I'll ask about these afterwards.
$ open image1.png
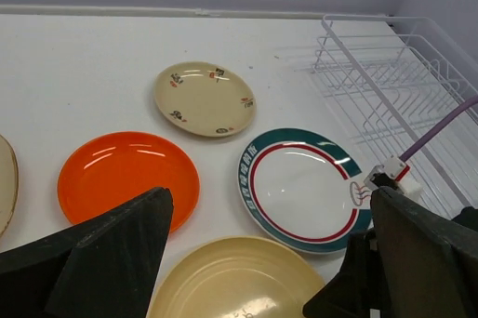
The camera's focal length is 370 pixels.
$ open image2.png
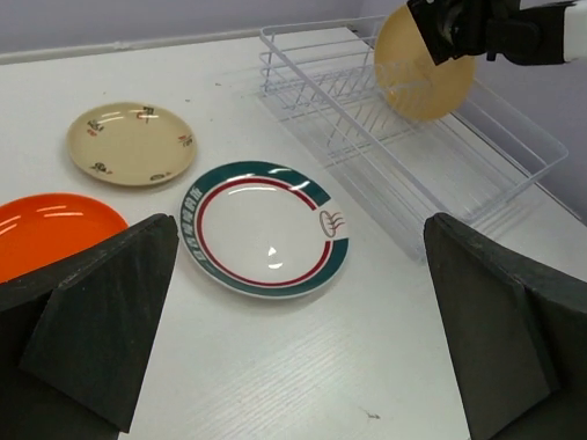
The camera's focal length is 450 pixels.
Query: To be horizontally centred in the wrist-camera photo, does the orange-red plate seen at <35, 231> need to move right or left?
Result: Right
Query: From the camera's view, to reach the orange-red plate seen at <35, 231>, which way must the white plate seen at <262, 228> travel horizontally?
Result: Left
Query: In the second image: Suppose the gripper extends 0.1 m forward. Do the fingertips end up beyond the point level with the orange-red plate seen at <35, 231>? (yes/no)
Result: No
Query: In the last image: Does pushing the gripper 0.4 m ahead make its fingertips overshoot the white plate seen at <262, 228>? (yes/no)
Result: Yes
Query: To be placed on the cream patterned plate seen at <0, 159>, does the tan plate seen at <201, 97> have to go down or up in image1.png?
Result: Down
